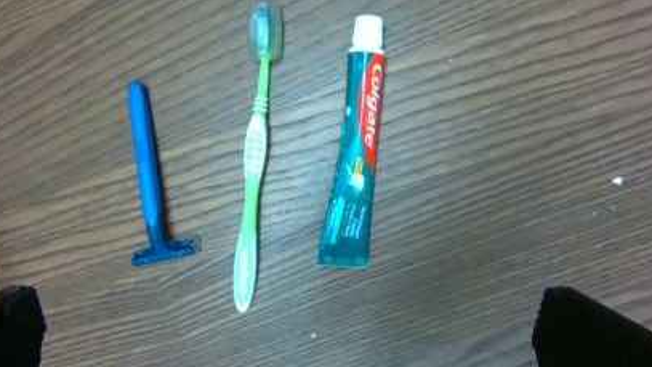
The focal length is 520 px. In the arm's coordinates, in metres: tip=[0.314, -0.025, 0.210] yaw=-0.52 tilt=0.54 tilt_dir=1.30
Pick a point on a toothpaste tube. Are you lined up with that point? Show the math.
Toothpaste tube: pixel (343, 252)
Going straight down, the gripper lands at: (335, 223)
Offset right in the picture ≈ 0.004 m
Offset up in the picture ≈ -0.016 m
Picture right, in the arm's axes = (cos(yaw), sin(yaw)) = (cos(-0.52), sin(-0.52)) = (0.868, -0.497)
Picture up, in the arm's axes = (-sin(yaw), cos(yaw)) = (0.497, 0.868)
Move = offset right × picture right + offset up × picture up = 0.004 × (0.868, -0.497) + (-0.016) × (0.497, 0.868) = (-0.004, -0.016) m
Goal = tip + move = (0.314, -0.025) + (-0.004, -0.016) = (0.310, -0.041) m
Distance to move = √((-0.004)² + (-0.016)²) = 0.016 m
Lined up (within 0.02 m)? 0.016 < 0.02, so yes
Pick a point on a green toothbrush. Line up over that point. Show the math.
Green toothbrush: pixel (265, 23)
Going straight down, the gripper lands at: (335, 223)
Offset right in the picture ≈ -0.042 m
Offset up in the picture ≈ 0.119 m
Picture right, in the arm's axes = (cos(yaw), sin(yaw)) = (cos(-0.52), sin(-0.52)) = (0.868, -0.497)
Picture up, in the arm's axes = (-sin(yaw), cos(yaw)) = (0.497, 0.868)
Move = offset right × picture right + offset up × picture up = -0.042 × (0.868, -0.497) + 0.119 × (0.497, 0.868) = (0.023, 0.124) m
Goal = tip + move = (0.314, -0.025) + (0.023, 0.124) = (0.337, 0.099) m
Distance to move = √(0.023² + 0.124²) = 0.126 m
Lined up before the move (within 0.02 m)? 0.126 ≥ 0.02, so no
